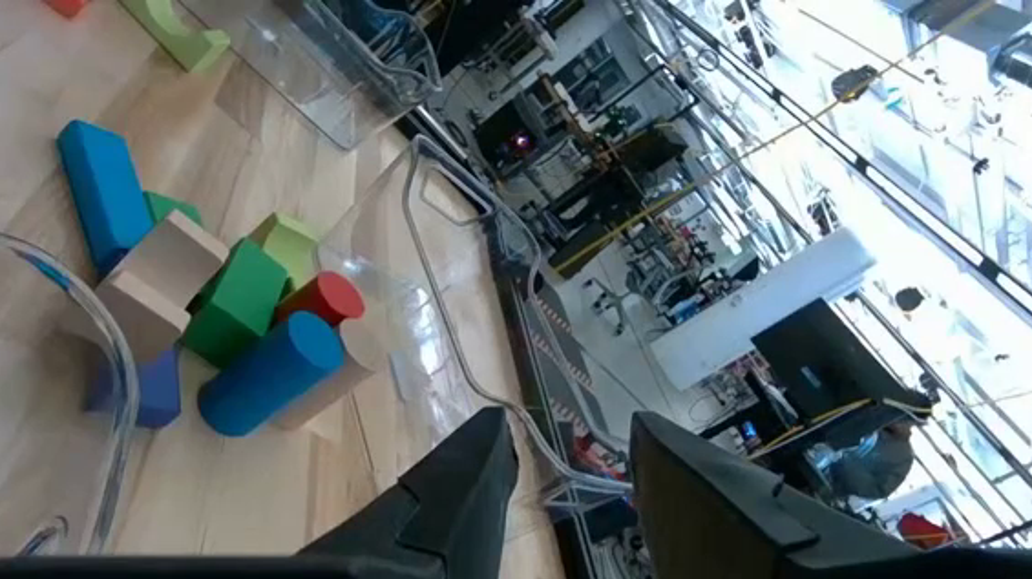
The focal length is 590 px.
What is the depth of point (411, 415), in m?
0.405
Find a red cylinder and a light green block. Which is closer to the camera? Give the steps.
Red cylinder: pixel (327, 294), depth ≈ 28.5 cm
Light green block: pixel (198, 46), depth ≈ 39.9 cm
Compare the depths: 28.5 < 39.9
Closer to the camera: red cylinder
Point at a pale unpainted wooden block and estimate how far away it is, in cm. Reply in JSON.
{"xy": [176, 258], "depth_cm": 24.7}
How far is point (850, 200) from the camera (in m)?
4.224
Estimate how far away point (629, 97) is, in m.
4.587
